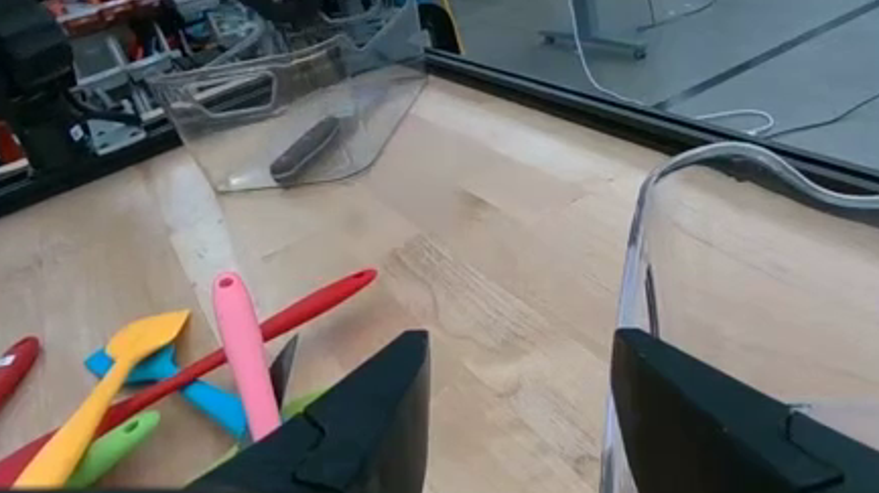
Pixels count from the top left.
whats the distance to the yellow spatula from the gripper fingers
About 32 centimeters

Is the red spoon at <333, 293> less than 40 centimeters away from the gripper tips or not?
Yes

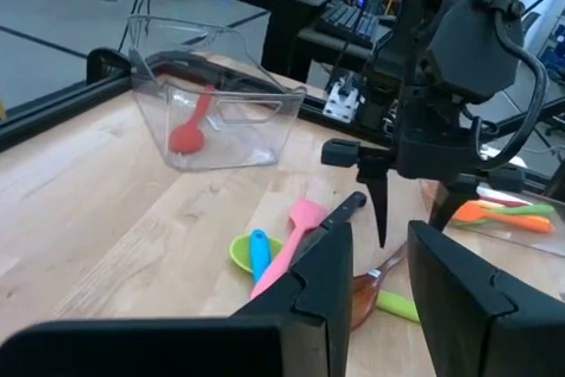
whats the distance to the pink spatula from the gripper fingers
About 34 centimeters

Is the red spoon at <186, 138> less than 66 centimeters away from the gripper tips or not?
Yes

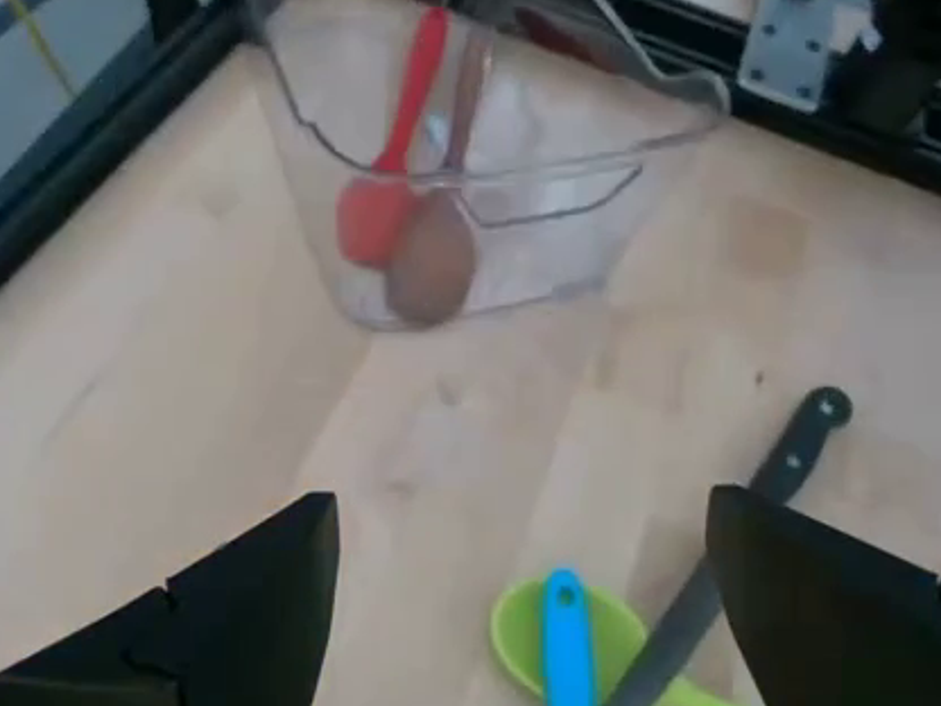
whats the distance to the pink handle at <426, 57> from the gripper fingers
About 38 centimeters

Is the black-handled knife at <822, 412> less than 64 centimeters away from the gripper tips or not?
Yes

